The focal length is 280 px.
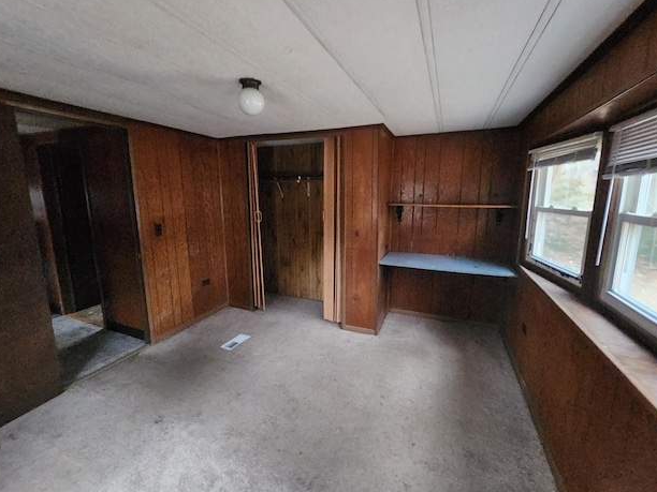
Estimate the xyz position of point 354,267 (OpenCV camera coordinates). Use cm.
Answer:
(28, 23, 298)

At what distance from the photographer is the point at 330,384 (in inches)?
87.6

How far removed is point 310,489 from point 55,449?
5.06 feet

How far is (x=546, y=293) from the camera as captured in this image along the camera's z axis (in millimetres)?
1755

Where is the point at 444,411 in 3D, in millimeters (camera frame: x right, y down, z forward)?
(800, 1134, 1930)

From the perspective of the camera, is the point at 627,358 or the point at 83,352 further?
the point at 83,352

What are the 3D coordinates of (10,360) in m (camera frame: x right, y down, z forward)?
(-2.11, 0.76, 1.86)

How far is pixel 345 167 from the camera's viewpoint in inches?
111

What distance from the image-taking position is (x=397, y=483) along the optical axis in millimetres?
1456

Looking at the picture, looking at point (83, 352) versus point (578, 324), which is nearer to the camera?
point (578, 324)

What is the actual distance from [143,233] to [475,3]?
2.93 meters

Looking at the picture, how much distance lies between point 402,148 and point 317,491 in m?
3.08

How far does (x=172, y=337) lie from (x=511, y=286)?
3.48 metres

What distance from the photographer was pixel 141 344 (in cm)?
280

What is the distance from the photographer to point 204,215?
334 centimetres

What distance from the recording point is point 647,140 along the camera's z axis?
1.16m

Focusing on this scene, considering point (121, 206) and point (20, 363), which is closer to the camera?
point (20, 363)

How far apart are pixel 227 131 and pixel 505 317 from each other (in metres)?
3.51

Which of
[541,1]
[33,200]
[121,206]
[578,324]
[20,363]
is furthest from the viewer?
[33,200]

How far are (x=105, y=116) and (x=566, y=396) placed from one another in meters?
3.67

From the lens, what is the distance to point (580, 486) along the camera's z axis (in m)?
1.22

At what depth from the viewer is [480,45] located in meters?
1.22

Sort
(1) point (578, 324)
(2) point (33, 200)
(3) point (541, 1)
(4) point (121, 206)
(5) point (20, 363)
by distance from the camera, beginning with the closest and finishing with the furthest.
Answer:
1. (3) point (541, 1)
2. (1) point (578, 324)
3. (5) point (20, 363)
4. (4) point (121, 206)
5. (2) point (33, 200)
